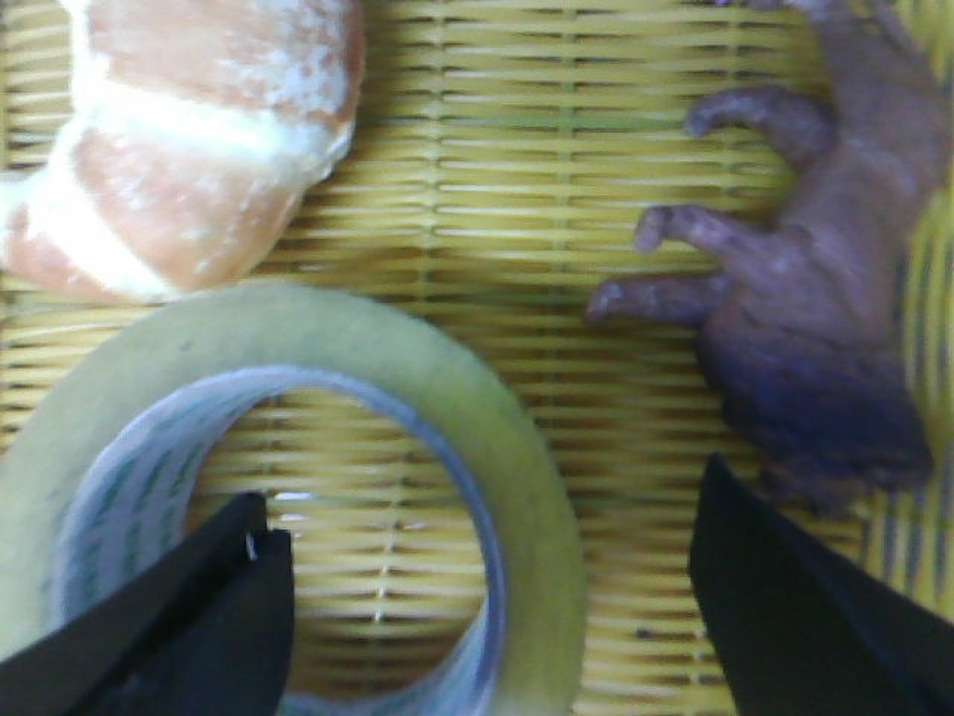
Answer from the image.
[request] How far ahead along the tool axis is the brown toy animal at (796, 313) from the TCP? [centimeters] Number only.
[reply] 4.3
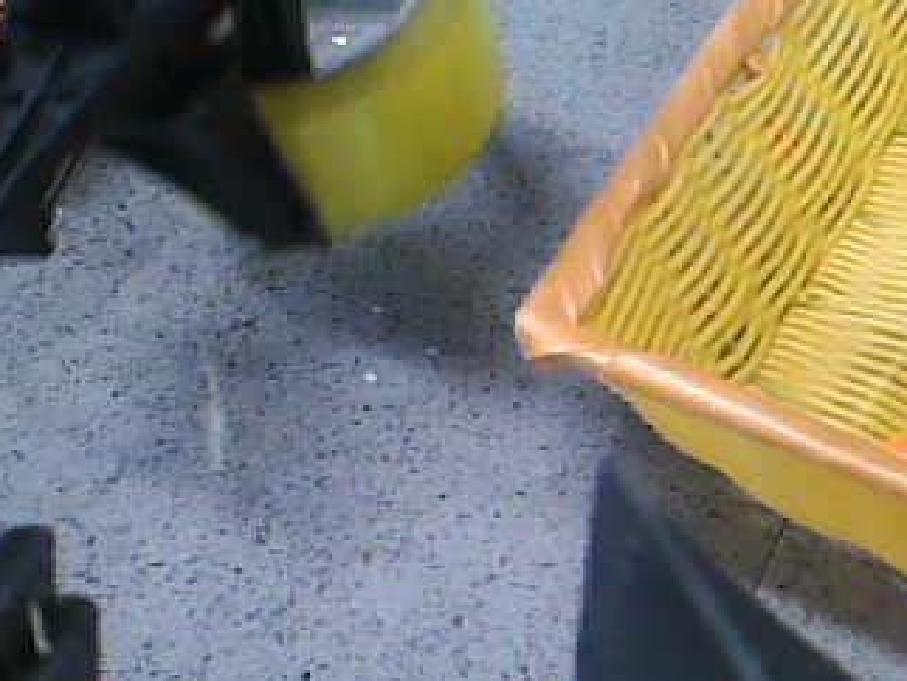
[request] How far ahead along the tool axis is the yellow basket at (846, 249) from the TCP? [centimeters] Number only.
[reply] 28.7
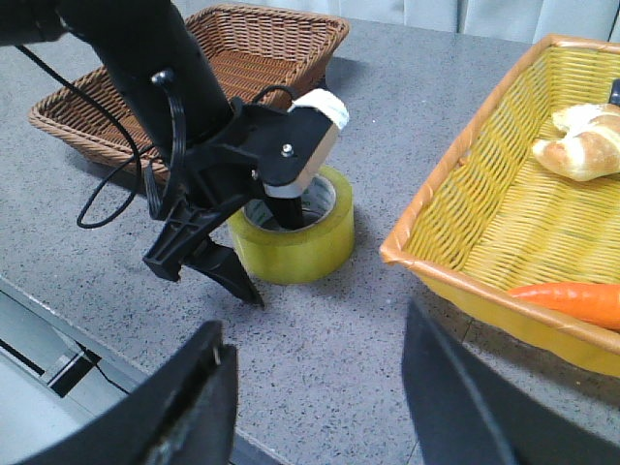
[request] How far ahead along the tool axis is the yellow basket at (494, 223) from the TCP? [centimeters] Number only.
[reply] 28.9
